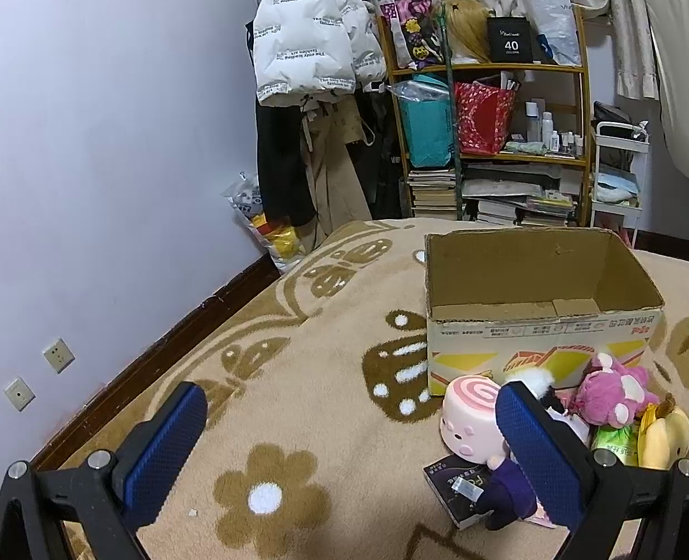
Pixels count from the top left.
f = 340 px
How far away from the viewer does point (421, 279) sit? Roughly 19.7 in.
Find the depth of point (563, 167). Roughly 39.1 in.
For this photo, is point (175, 178) or point (535, 400) closer to the camera? Point (535, 400).
How far would I have to move to get from point (200, 30) to point (175, 178) in a straight line? Roughly 23.6 in.
For my depth test, please say which of point (176, 466) and point (200, 30) is the farther object. Point (200, 30).
From where this photo was taken, how far away is point (67, 161)? Roughly 29.1 in.
